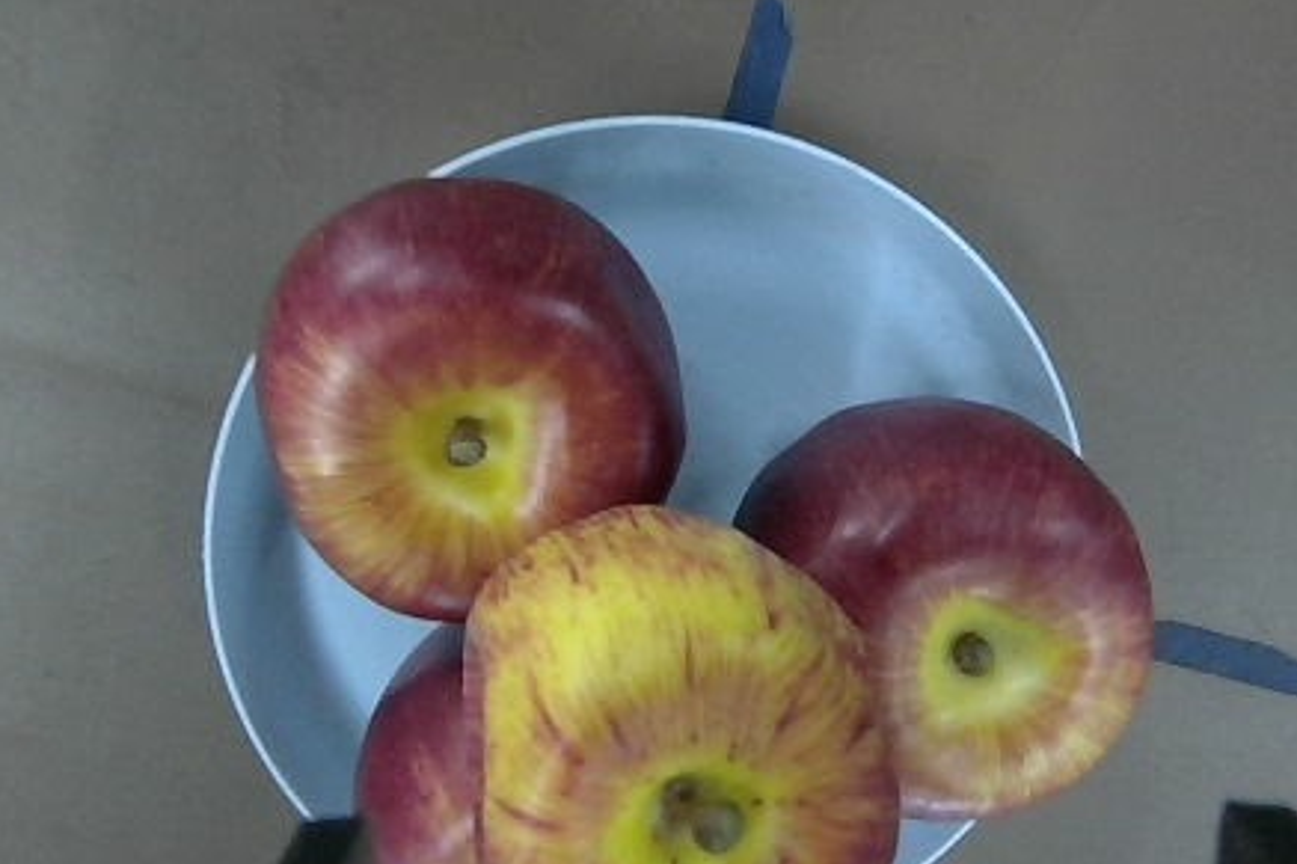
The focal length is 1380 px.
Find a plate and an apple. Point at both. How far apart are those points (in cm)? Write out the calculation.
Plate: pixel (814, 286), depth: about 28.9 cm
Apple: pixel (986, 565), depth: about 23.5 cm
Gap across the image: about 5.6 cm
Depth gap = 28.9 - 23.5 = 5.4 cm
Total distance = sqrt(gap across the image^2 + depth gap^2) = sqrt(5.6^2 + 5.4^2) = 7.8 cm
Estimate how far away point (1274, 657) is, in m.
0.320
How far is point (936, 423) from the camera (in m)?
0.250
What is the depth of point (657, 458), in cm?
23.4
